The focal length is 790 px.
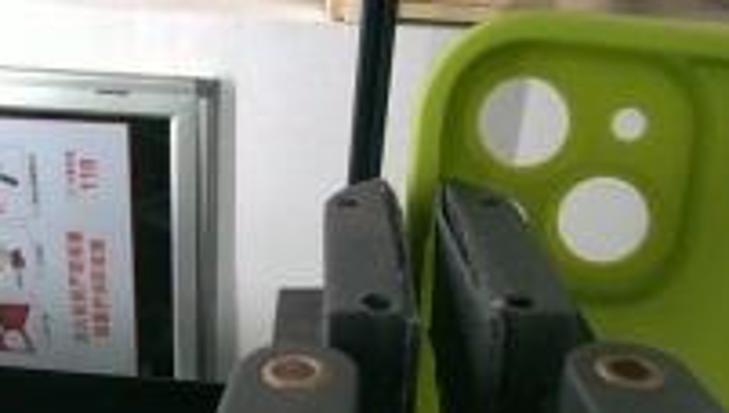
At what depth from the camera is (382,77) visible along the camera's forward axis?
37.78 inches

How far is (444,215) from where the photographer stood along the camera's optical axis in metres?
0.106

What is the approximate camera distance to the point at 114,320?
53.38 inches

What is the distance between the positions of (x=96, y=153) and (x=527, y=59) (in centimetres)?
121.8

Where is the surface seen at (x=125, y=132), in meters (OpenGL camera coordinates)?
(-0.382, 0.118, -1.238)

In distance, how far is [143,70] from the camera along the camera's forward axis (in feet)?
3.995

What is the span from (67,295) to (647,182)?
1334 mm

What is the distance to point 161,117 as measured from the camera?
4.048ft

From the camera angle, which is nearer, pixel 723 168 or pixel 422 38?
pixel 723 168

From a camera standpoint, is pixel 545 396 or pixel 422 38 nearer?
pixel 545 396

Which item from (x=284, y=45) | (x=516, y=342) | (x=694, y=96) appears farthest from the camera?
(x=284, y=45)

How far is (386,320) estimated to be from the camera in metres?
0.080

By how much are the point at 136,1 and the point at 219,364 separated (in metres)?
0.647

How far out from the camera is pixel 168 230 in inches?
51.36

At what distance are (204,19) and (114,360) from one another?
626mm

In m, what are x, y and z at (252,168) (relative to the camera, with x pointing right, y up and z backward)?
(-0.185, 0.062, -1.286)

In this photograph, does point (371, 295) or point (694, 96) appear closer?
point (371, 295)

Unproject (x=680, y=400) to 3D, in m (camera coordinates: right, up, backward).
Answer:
(0.027, -0.016, -0.068)

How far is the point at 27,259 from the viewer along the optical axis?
130.5 cm

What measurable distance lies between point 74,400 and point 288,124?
533mm

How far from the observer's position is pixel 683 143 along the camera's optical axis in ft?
0.431

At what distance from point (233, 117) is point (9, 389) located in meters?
0.533

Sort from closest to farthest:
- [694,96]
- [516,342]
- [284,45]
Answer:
[516,342], [694,96], [284,45]
